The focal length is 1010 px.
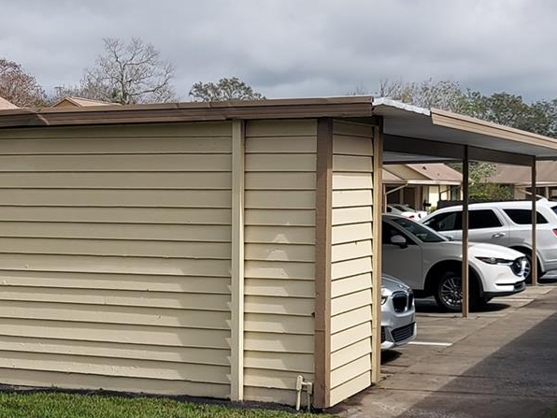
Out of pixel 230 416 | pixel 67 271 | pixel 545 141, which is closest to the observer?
pixel 230 416

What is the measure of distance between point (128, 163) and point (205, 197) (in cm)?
84

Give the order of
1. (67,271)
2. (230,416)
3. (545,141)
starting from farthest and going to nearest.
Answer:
1. (545,141)
2. (67,271)
3. (230,416)

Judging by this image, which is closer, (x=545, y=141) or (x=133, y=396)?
(x=133, y=396)

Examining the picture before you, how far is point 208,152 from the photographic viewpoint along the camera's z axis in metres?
8.79

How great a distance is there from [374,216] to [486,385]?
192cm

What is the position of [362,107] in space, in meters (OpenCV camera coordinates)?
(0.67, -0.82, 8.09)

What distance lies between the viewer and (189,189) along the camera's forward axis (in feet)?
29.1

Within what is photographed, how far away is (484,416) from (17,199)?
4706 millimetres

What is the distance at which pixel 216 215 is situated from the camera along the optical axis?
8772mm

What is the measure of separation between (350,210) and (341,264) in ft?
1.63

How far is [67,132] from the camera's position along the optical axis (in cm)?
935

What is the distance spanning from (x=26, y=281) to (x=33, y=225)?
53 centimetres

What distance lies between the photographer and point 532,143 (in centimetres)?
1406

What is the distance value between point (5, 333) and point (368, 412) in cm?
362

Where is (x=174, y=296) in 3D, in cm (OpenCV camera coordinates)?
(-92, 77, 895)

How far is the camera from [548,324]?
1410 centimetres

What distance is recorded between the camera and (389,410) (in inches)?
335

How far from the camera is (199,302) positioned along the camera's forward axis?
885 centimetres

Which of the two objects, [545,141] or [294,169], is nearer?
[294,169]

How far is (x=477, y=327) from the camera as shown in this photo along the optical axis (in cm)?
1380

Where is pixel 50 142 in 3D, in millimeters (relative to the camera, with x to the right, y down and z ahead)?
(-2112, -617, 9434)
